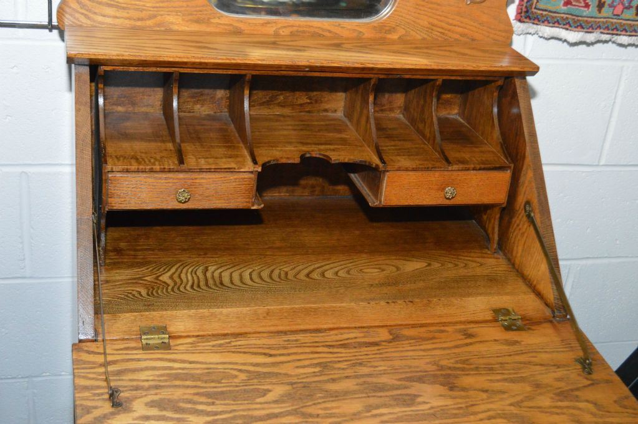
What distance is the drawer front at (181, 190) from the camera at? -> 1.81 m.
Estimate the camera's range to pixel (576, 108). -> 2.44 m.
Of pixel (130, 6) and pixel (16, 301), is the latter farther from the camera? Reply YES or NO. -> YES.
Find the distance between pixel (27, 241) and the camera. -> 2.29 m.
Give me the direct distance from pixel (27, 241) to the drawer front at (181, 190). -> 0.62 m.
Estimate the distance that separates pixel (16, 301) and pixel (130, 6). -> 0.79 m.
